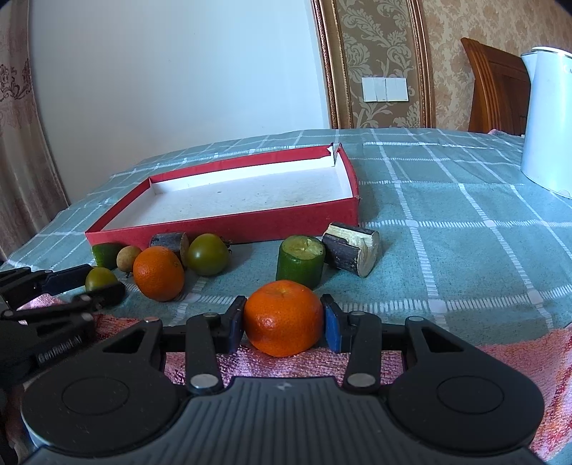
Is the separation between the small orange at pixel (283, 318) and the camera under 25 centimetres? (Y/N)
Y.
Tell me the distance between the camera and the bench at pixel (464, 200). Roughly is fine. Use a full sentence.
The estimated depth of the bench at pixel (464, 200) from the camera is 26 centimetres.
From where the camera stands, is point (378, 269) or point (81, 117) closer? Use a full sentence.
Point (378, 269) and point (81, 117) differ in depth, and the closer of them is point (378, 269).
Determine whether point (303, 330) is positioned at a distance of less than 4.9 centimetres from the camera. (Y/N)
N.
How far is point (258, 324) from me, looking through this camera? Roughly is fine. Use a full sentence.
The distance between the lens and point (258, 324) is 12 centimetres.
closest to cam between point (450, 267) and point (123, 176)? Use a full sentence.
Point (450, 267) and point (123, 176) differ in depth, and the closer of them is point (450, 267).
